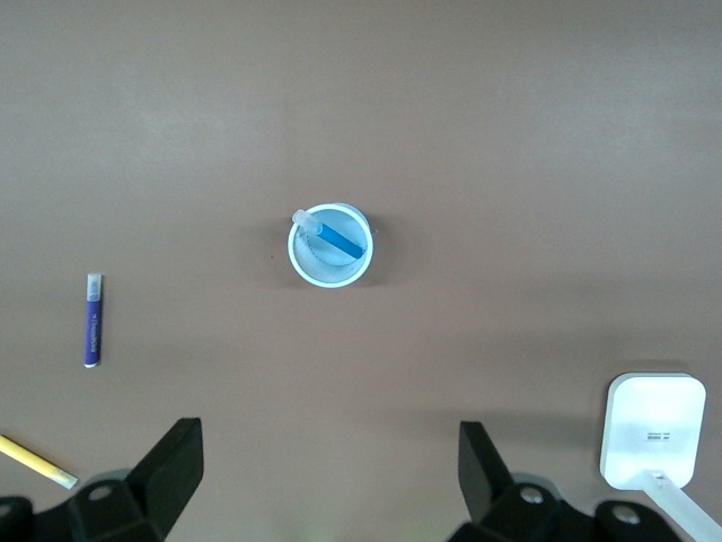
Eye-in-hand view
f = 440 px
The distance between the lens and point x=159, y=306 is 58.5 centimetres.
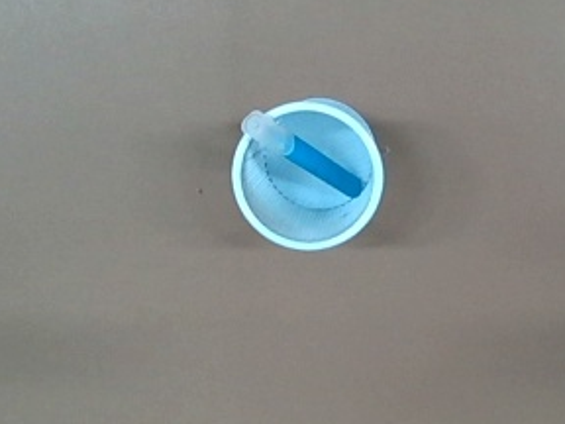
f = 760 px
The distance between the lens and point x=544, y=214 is 53.5 centimetres.
